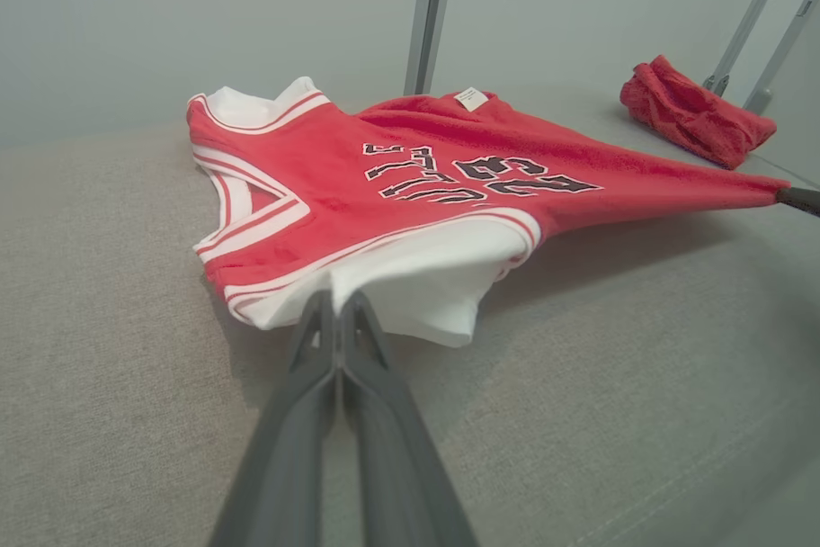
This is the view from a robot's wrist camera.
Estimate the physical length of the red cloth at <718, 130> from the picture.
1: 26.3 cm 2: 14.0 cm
2
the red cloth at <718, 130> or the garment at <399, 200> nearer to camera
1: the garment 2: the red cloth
1
